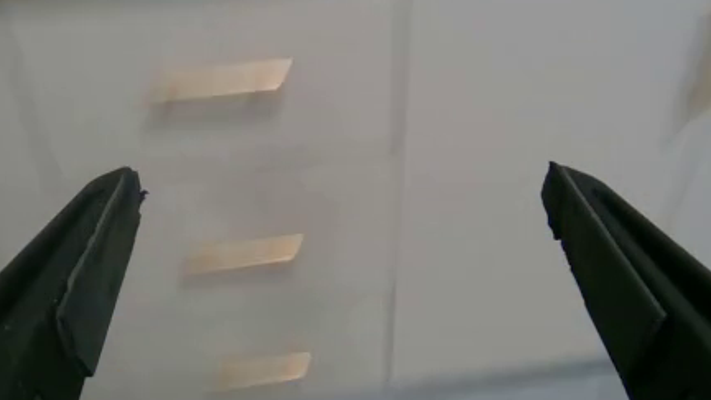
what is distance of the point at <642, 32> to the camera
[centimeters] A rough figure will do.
~61 cm

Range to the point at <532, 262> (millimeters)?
~811 mm

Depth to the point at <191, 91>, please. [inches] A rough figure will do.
~22 in

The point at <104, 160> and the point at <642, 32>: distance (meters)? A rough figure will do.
~0.61 m

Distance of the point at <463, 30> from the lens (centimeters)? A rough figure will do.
~58 cm

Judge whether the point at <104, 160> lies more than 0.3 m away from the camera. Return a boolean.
true

